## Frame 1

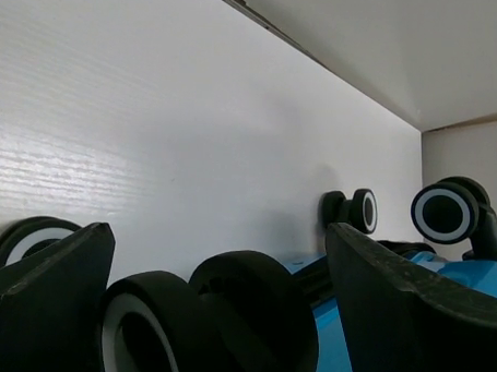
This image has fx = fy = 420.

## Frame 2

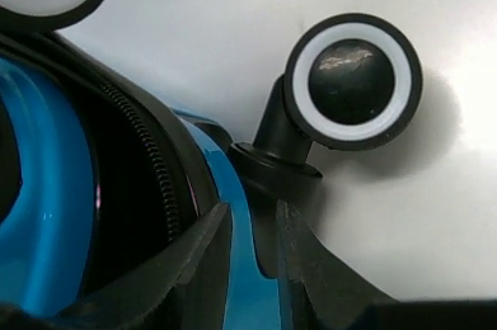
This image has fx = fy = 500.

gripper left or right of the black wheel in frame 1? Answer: right
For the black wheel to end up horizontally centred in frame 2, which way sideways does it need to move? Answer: left
